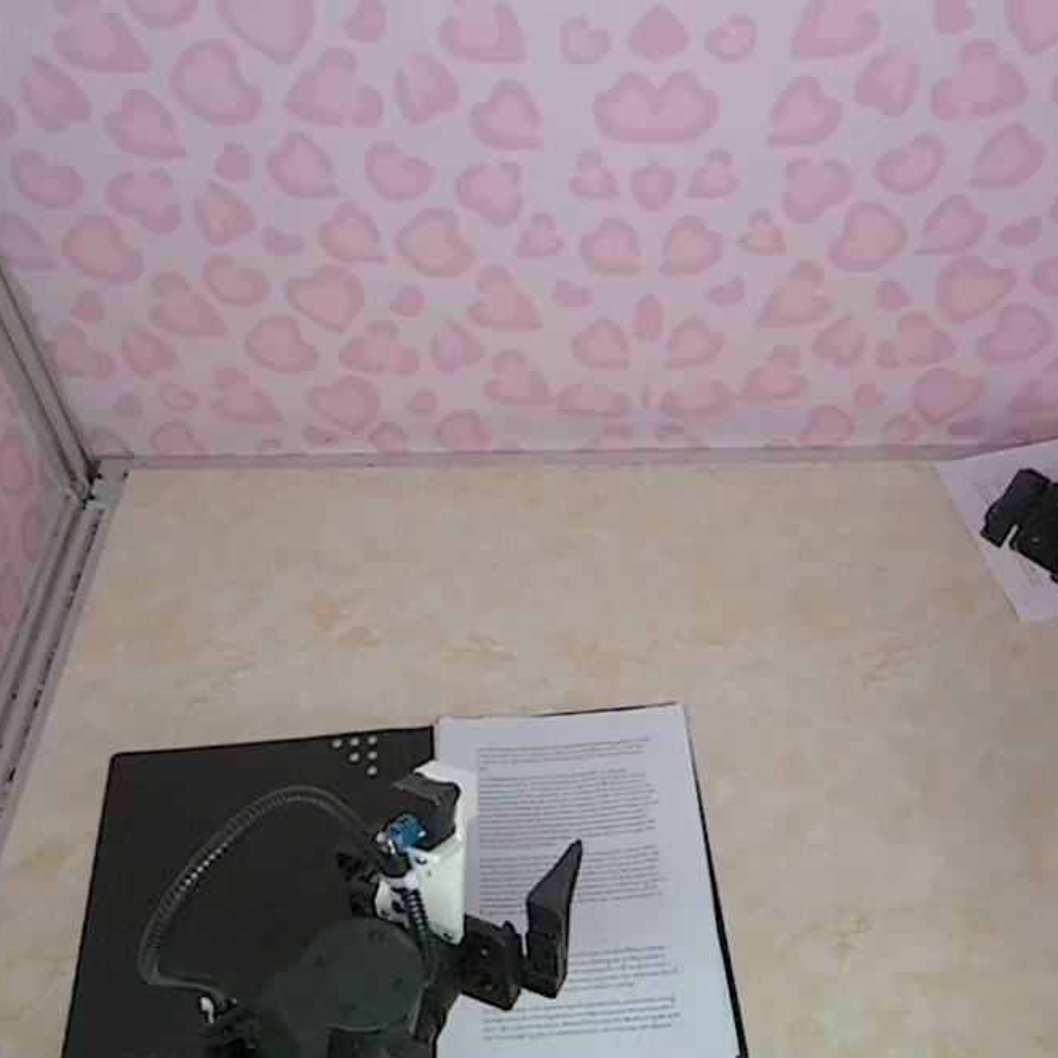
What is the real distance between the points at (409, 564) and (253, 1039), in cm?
61.1
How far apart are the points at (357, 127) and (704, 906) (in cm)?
69.1
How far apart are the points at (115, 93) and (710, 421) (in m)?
0.622
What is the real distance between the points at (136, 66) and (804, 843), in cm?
81.8
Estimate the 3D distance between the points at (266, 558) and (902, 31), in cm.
73.4
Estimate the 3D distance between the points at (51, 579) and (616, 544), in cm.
56.6
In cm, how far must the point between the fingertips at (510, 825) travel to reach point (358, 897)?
11.0
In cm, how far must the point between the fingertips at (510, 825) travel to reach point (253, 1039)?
21.1
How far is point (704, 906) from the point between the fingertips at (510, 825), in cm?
24.4
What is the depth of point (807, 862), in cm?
95.5
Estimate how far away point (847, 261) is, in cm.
110.1
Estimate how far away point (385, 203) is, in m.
1.050
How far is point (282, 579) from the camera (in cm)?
114.4
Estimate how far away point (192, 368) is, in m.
1.181
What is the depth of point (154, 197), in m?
1.037
